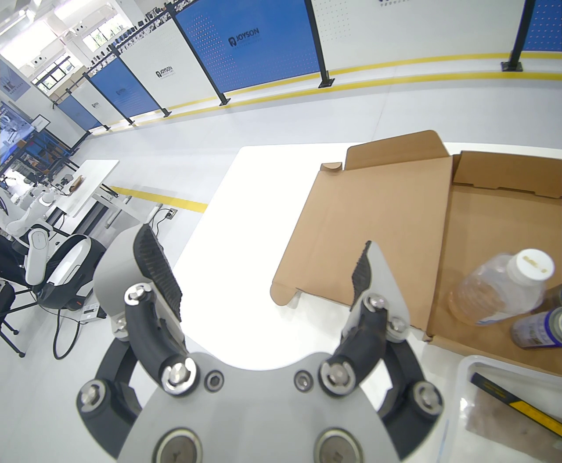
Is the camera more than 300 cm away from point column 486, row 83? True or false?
False.
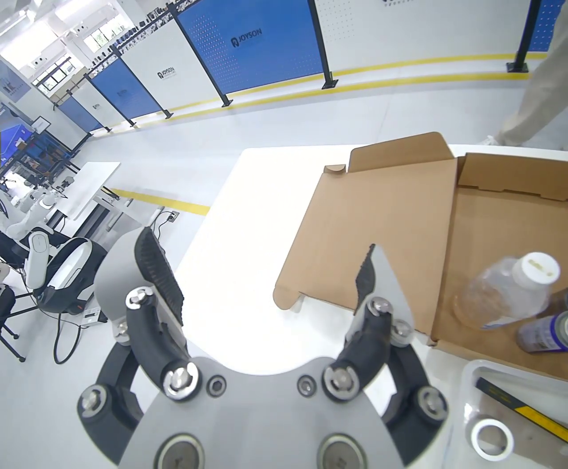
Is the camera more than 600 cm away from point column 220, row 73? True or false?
False.
